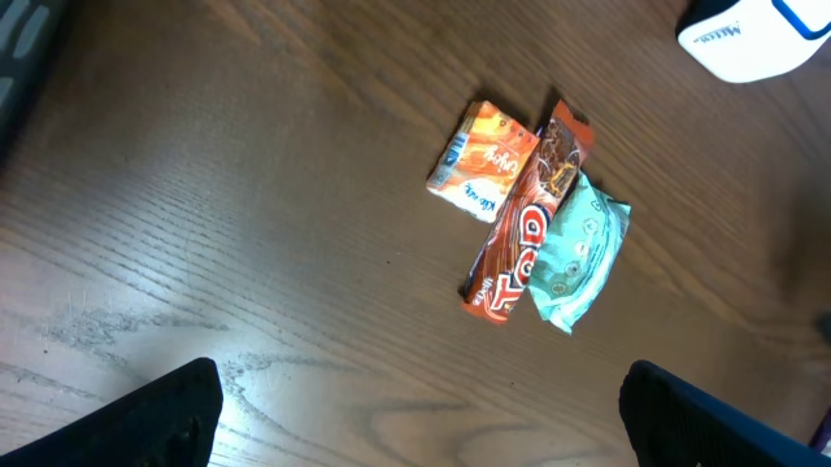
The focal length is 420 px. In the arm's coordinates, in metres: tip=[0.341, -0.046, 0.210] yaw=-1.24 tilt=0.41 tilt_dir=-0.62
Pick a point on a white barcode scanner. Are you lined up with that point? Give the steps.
White barcode scanner: at (751, 38)
Going straight down, the gripper lands at: (311, 216)
Offset right in the picture ≈ 0.317 m
Offset up in the picture ≈ 0.133 m
Picture right, in the arm's axes = (cos(yaw), sin(yaw)) = (cos(-1.24), sin(-1.24)) = (0.325, -0.946)
Picture up, in the arm's axes = (-sin(yaw), cos(yaw)) = (0.946, 0.325)
Move = offset right × picture right + offset up × picture up = 0.317 × (0.325, -0.946) + 0.133 × (0.946, 0.325) = (0.229, -0.257) m
New position = tip + move = (0.341, -0.046) + (0.229, -0.257) = (0.570, -0.303) m
Distance to move = √(0.229² + (-0.257)²) = 0.344 m
Lined up (within 0.02 m)? 0.344 ≥ 0.02, so no
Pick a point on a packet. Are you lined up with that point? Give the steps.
Packet: at (500, 273)
Going straight down, the gripper lands at: (311, 216)
Offset right in the picture ≈ 0.140 m
Offset up in the picture ≈ -0.047 m
Picture right, in the arm's axes = (cos(yaw), sin(yaw)) = (cos(-1.24), sin(-1.24)) = (0.325, -0.946)
Picture up, in the arm's axes = (-sin(yaw), cos(yaw)) = (0.946, 0.325)
Move = offset right × picture right + offset up × picture up = 0.140 × (0.325, -0.946) + (-0.047) × (0.946, 0.325) = (0.001, -0.148) m
New position = tip + move = (0.341, -0.046) + (0.001, -0.148) = (0.342, -0.194) m
Distance to move = √(0.001² + (-0.148)²) = 0.148 m
Lined up (within 0.02 m)? 0.148 ≥ 0.02, so no
